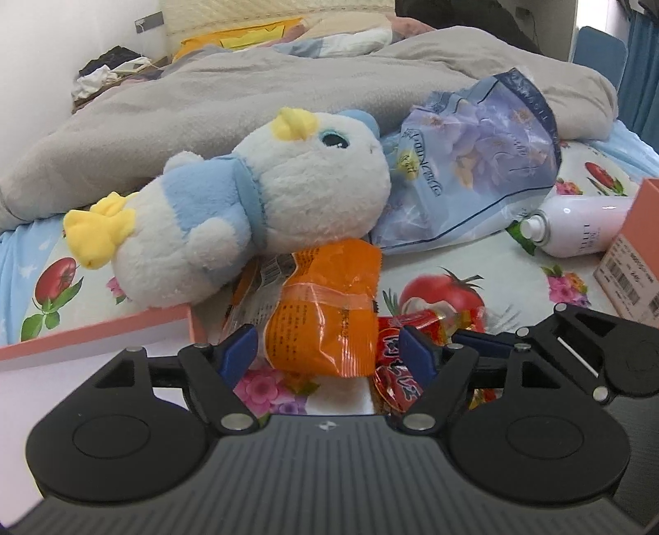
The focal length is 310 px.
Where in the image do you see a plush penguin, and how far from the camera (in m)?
(247, 206), 0.190 m

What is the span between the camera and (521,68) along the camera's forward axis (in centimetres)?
24.2

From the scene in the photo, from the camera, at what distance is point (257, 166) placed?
19.7cm

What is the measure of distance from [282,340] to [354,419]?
0.339 ft

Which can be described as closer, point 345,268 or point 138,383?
point 138,383

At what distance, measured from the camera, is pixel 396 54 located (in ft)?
1.887

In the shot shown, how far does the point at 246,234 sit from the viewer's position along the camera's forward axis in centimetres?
18.6

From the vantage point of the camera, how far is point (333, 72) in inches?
16.61

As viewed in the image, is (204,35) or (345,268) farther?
(204,35)

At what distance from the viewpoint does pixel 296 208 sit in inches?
7.43

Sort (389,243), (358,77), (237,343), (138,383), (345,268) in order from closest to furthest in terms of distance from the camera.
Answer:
(138,383)
(237,343)
(345,268)
(389,243)
(358,77)

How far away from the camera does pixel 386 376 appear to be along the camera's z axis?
170 mm

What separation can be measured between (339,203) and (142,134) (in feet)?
0.908

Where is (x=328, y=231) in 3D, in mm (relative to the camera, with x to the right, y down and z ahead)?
(-1, -17, 195)

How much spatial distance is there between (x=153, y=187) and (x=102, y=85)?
57.45 inches

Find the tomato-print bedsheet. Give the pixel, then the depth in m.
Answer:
(515, 268), 0.236 m

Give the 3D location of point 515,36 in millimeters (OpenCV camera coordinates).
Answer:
(628, -747, 686)

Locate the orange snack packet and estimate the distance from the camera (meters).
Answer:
(325,305), 0.164 meters

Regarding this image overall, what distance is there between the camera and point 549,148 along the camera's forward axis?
23.8 cm

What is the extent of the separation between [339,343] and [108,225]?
0.158 metres
